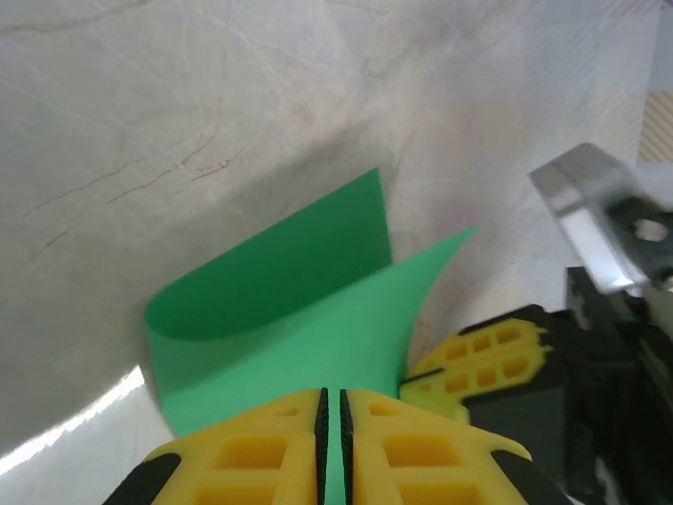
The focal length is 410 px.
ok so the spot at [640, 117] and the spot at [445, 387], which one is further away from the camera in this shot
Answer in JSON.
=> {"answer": "spot at [640, 117]"}
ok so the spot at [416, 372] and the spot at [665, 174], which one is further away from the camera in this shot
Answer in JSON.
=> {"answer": "spot at [665, 174]"}
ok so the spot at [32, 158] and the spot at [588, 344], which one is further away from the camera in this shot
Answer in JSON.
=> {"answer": "spot at [588, 344]"}
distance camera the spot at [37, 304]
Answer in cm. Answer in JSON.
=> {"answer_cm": 7.9}
